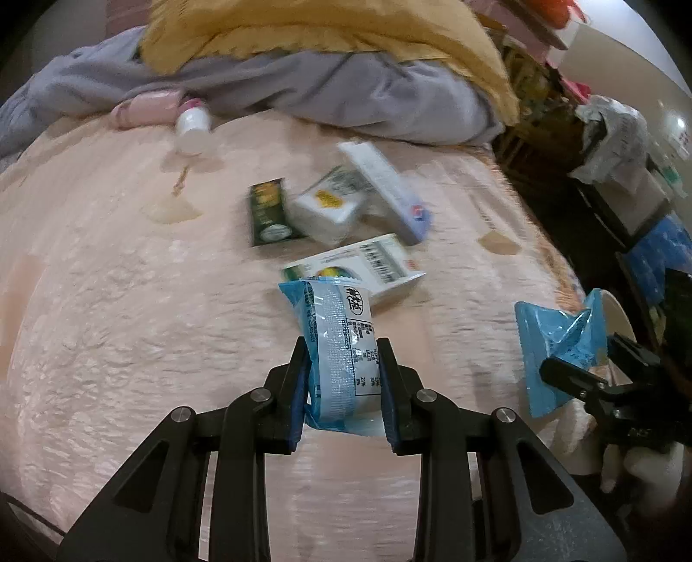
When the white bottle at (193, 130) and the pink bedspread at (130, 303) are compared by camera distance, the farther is the white bottle.
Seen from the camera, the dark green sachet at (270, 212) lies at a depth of 0.225 m.
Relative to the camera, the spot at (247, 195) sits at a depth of 0.266 m.
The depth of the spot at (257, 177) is 0.284 m.
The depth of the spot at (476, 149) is 0.397 m.
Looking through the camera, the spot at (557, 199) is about 1.156 m away.
